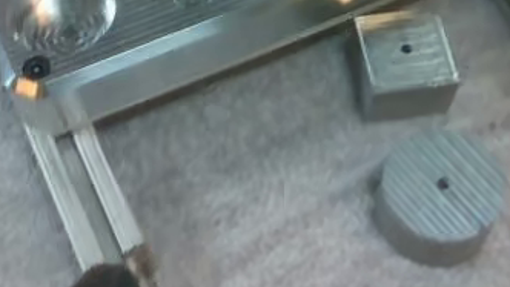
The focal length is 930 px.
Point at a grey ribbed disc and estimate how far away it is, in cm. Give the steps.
Location: (441, 184)
Endpoints: (421, 263), (456, 135)
Size in the image = √((456 − 421)² + (263 − 135)²) = 133 px
True size ≈ 5.3 cm
Depth = focal length × true size ÷ size in the image = 930 × 5.3 ÷ 133 = 37.1 cm
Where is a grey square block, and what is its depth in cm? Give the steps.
Location: (407, 77)
Endpoints: (398, 12), (411, 116)
Size in the image = √((411 − 398)² + (116 − 12)²) = 105 px
True size ≈ 4.6 cm
Depth = focal length × true size ÷ size in the image = 930 × 4.6 ÷ 105 = 40.7 cm
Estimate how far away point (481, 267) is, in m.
0.382
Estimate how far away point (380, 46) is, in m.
0.404
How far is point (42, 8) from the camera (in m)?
0.371
